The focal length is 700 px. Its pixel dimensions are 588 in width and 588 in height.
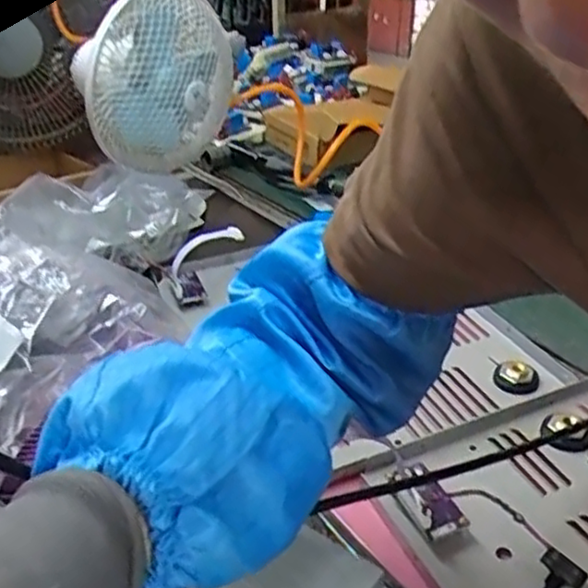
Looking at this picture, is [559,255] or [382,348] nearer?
[559,255]

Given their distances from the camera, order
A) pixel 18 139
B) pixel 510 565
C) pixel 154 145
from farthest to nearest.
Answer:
pixel 18 139
pixel 154 145
pixel 510 565

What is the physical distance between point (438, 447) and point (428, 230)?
0.937 ft

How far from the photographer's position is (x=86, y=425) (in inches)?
10.41

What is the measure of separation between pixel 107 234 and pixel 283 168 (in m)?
0.395

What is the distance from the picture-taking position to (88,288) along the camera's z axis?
605mm

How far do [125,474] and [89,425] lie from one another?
0.026 metres

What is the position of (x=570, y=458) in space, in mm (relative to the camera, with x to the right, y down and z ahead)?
(214, 127, 538)

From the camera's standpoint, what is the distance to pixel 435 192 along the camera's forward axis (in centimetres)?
30.5

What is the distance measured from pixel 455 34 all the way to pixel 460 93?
0.023 metres

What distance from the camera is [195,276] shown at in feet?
2.649

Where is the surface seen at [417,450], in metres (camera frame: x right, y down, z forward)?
(0.095, 0.121, 0.537)

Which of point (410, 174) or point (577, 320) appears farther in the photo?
point (577, 320)

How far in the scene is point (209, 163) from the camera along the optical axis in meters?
1.156

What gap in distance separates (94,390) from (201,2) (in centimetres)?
71.2

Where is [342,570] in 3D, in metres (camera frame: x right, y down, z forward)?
(0.027, 0.156, 0.391)

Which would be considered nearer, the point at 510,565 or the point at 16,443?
the point at 16,443

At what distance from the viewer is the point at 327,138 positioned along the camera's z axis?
1153 millimetres

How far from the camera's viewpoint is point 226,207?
3.379ft

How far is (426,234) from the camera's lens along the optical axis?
31.1cm

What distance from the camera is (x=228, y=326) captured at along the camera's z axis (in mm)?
370

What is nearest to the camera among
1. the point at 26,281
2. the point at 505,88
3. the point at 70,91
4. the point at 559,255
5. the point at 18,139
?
the point at 505,88

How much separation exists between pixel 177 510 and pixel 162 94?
62.5cm
